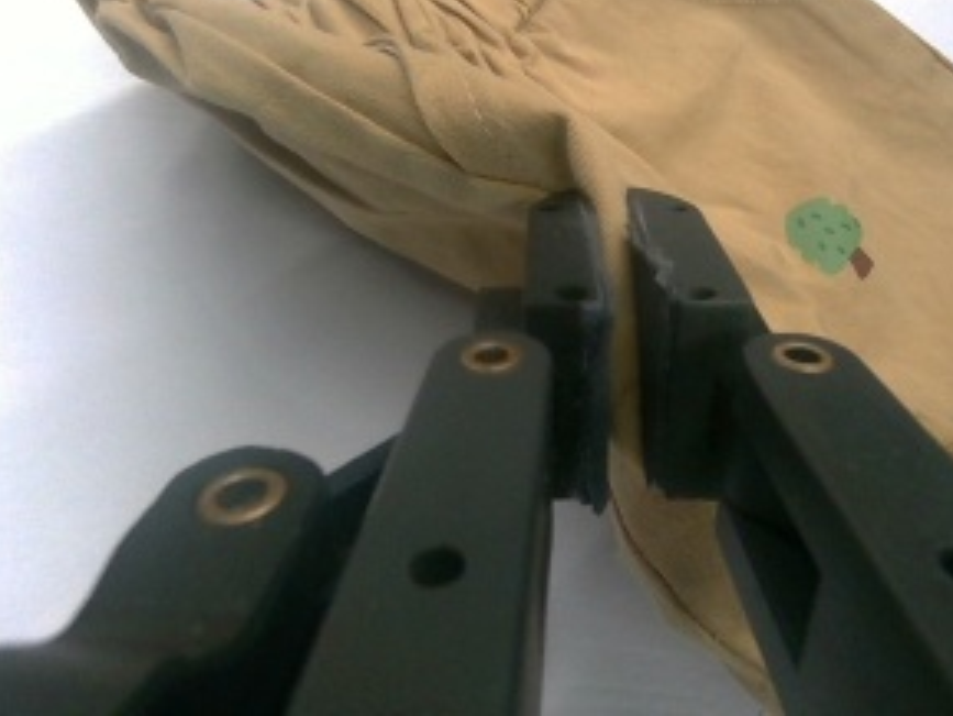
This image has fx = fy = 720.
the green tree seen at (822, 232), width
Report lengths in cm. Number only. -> 2.9
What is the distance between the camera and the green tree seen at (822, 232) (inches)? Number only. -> 9.0
